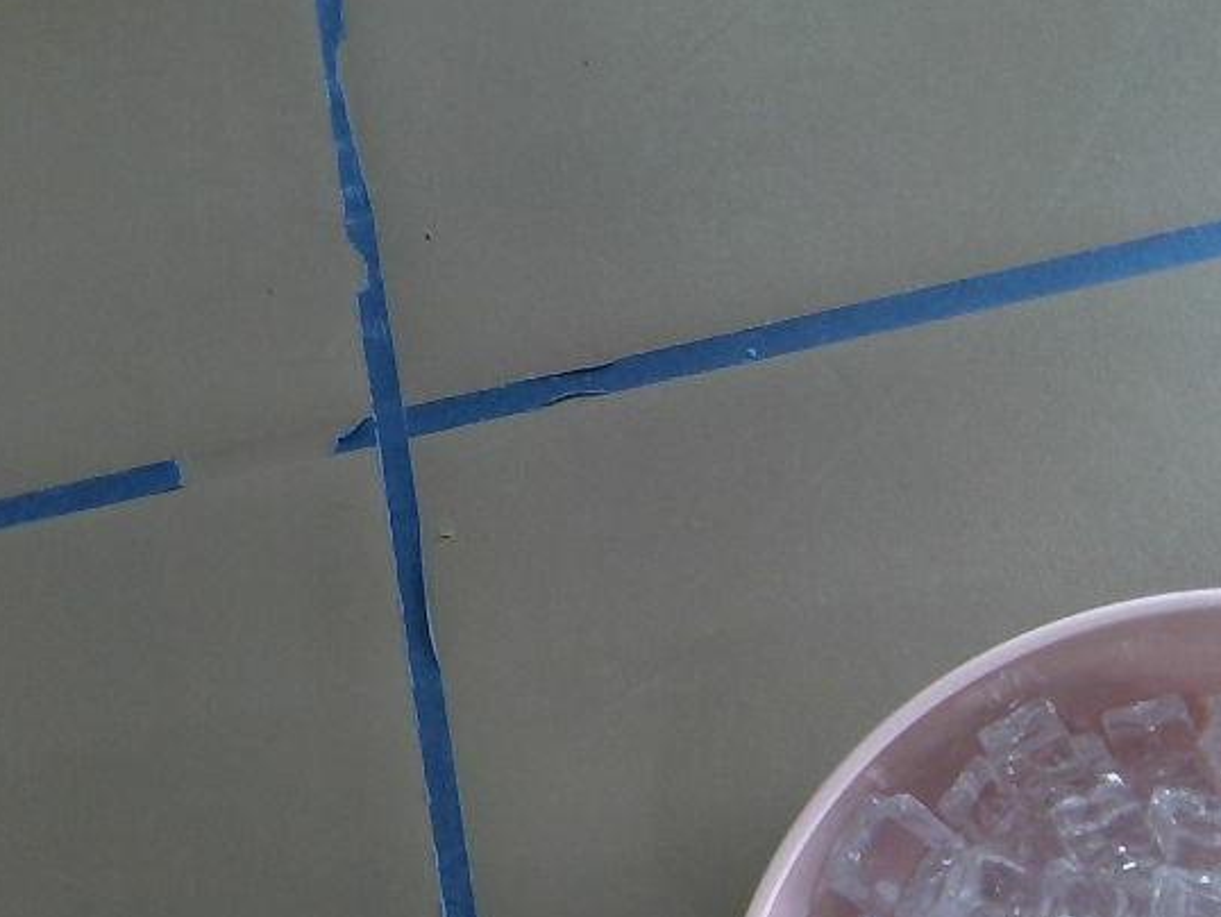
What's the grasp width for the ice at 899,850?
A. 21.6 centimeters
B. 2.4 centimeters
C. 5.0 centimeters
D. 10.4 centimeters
B. 2.4 centimeters
